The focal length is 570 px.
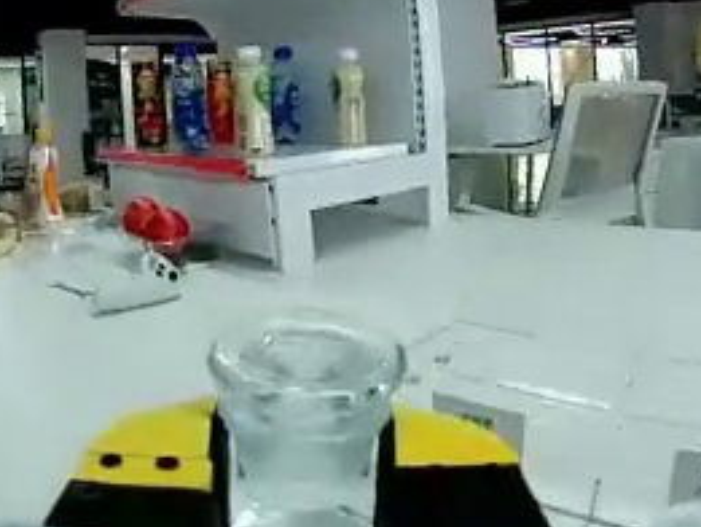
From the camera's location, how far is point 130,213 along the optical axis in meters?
0.891

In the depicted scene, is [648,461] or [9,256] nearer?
[648,461]

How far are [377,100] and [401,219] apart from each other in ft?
0.862

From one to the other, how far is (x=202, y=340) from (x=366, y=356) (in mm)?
530

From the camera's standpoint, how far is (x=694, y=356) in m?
0.470

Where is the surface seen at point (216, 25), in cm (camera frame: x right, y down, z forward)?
(-33.8, -59.2, 130.6)

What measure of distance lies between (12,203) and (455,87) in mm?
2514

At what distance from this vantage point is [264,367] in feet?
0.353

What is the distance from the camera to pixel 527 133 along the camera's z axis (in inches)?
100.45

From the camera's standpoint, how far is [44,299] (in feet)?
2.362

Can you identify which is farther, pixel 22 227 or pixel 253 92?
pixel 22 227

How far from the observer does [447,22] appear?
292.3cm

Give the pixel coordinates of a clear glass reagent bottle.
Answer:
[307, 488]

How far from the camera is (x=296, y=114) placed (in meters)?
1.183

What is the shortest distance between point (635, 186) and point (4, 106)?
7193mm

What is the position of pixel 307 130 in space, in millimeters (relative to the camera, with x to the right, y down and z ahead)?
(-90, -281, 1174)

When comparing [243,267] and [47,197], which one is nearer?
[243,267]

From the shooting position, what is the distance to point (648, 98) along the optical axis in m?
1.347
